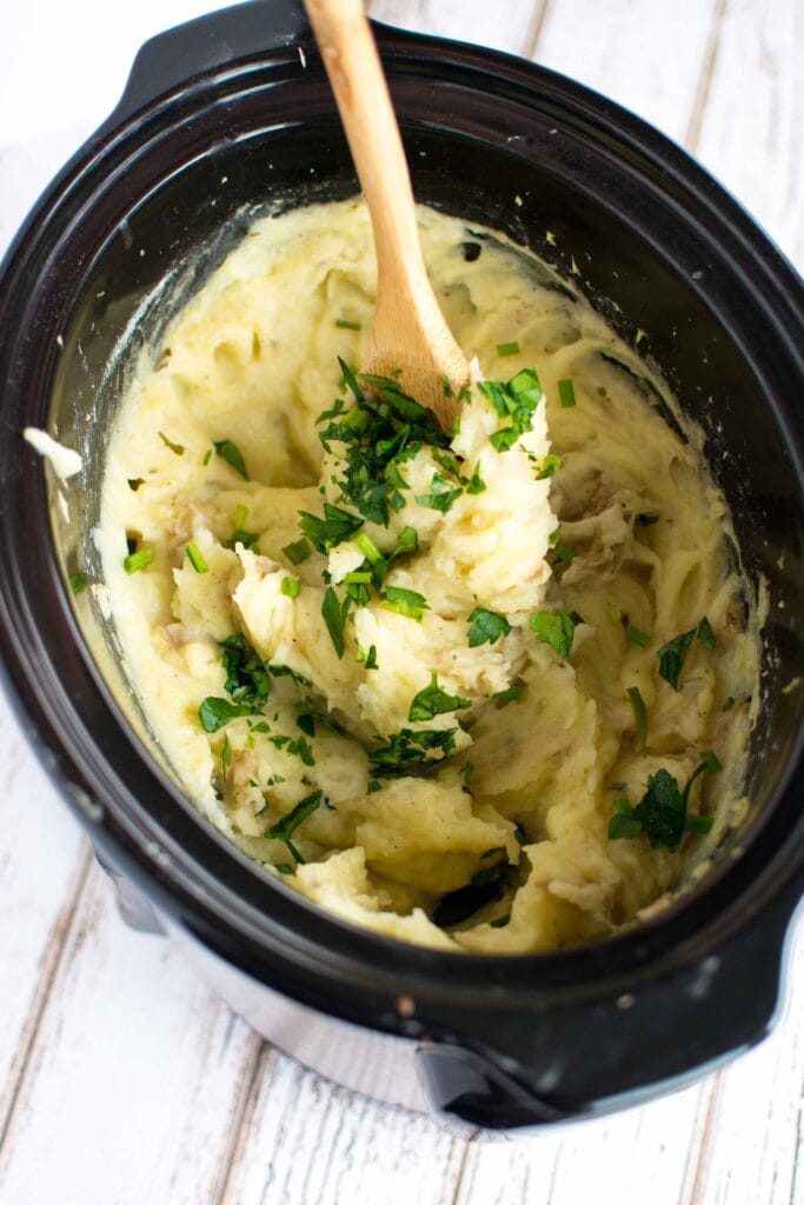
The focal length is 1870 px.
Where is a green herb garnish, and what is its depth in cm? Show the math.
Location: (663, 809)
Endpoints: (612, 839), (722, 767)
Size in pixels = sqrt((722 - 612)^2 + (839 - 767)^2) = 131 px
Actual size ≈ 3.8 cm
Depth = focal length * actual size / size in pixels = 1870 * 3.8 / 131 = 54.2 cm
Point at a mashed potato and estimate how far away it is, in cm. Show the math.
Location: (429, 599)
Endpoints: (223, 267), (633, 918)
Size in pixels = sqrt((633 - 223)^2 + (918 - 267)^2) = 769 px
Actual size ≈ 23.1 cm
Depth = focal length * actual size / size in pixels = 1870 * 23.1 / 769 = 56.2 cm
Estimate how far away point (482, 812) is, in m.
0.558
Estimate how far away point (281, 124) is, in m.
0.566
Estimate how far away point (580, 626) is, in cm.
56.9
